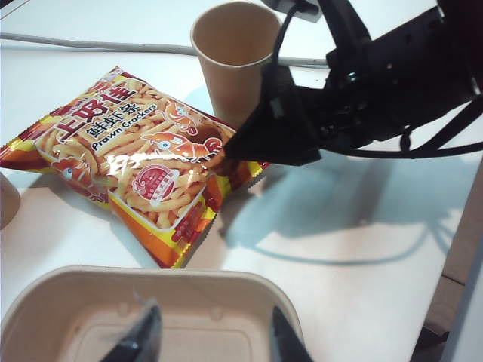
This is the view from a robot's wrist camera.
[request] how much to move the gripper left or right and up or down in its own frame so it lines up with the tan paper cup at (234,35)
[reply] 0.5 centimeters to the left, then 4.6 centimeters up
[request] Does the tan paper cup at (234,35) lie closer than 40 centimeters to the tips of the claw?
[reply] Yes
